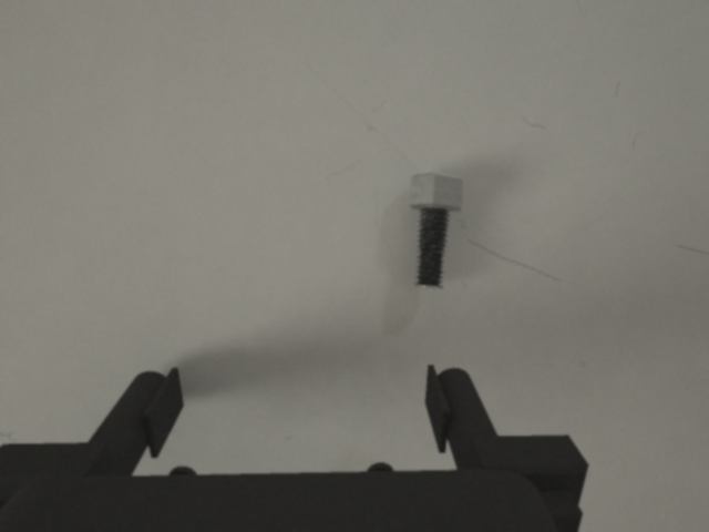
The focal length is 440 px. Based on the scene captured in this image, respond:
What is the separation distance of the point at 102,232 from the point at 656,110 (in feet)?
0.656

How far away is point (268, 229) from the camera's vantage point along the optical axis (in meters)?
0.135

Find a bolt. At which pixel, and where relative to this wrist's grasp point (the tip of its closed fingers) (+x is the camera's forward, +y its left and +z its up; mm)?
[433,221], offset (10, -39, 48)

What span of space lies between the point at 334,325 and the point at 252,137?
6.3cm

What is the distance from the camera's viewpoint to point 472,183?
152mm

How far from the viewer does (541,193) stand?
0.159 m

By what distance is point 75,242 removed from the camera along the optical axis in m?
0.122

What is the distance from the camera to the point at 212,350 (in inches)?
5.18

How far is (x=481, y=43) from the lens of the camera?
5.99 inches

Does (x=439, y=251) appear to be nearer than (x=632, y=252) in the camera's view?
Yes

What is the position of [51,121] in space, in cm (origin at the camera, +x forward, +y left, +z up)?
(12.0, 8.2, 3.9)

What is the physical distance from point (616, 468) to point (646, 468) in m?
0.014

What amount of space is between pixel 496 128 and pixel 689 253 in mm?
97

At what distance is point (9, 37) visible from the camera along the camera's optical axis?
0.386 feet

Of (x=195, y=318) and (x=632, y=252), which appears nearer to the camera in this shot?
(x=195, y=318)

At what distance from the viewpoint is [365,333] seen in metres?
0.143

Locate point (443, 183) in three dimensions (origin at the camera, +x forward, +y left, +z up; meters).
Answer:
(0.132, -0.027, 0.025)

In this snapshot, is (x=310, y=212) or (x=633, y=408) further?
(x=633, y=408)
